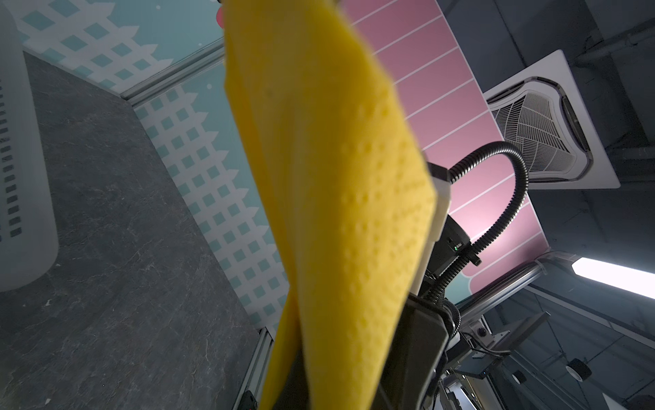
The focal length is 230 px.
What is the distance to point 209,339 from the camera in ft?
1.533

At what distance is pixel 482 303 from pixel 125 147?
104.6cm

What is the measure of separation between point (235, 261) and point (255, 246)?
71mm

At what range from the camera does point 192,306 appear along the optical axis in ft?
1.538

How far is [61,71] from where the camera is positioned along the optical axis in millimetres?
448

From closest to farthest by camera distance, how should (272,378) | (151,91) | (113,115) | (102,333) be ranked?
(272,378) < (102,333) < (113,115) < (151,91)

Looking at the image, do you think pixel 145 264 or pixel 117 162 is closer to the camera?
pixel 145 264

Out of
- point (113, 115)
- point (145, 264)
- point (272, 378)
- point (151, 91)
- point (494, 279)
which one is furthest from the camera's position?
point (494, 279)

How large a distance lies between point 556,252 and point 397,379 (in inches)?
38.06

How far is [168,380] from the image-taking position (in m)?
0.348

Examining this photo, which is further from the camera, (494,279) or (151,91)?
(494,279)

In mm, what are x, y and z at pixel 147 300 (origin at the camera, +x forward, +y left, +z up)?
(380, 307, -159)

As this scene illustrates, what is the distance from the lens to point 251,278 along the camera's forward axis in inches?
27.28

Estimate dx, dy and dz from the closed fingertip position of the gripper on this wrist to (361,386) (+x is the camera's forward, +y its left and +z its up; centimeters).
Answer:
(-2.7, -0.9, -0.1)

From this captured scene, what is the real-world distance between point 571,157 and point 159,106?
95.46 inches

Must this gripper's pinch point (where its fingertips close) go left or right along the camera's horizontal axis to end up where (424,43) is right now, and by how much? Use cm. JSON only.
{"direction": "right", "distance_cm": 28.9}

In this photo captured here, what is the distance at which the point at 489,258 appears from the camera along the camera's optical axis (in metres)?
0.741

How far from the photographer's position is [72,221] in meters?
0.330

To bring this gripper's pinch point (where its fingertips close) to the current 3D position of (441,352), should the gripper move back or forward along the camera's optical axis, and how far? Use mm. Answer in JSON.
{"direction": "forward", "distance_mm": 23}

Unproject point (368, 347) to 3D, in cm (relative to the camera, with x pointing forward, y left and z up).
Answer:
(6.7, -1.1, -4.1)

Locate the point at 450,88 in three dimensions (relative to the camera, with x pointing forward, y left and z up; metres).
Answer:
(0.713, -0.369, 0.318)

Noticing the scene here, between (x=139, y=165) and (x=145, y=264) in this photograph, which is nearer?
(x=145, y=264)

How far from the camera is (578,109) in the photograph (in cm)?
148.1

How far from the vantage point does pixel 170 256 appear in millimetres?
480

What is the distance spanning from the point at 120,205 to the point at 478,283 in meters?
0.958

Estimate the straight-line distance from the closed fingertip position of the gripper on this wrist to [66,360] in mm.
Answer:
354

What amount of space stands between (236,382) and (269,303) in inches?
8.95
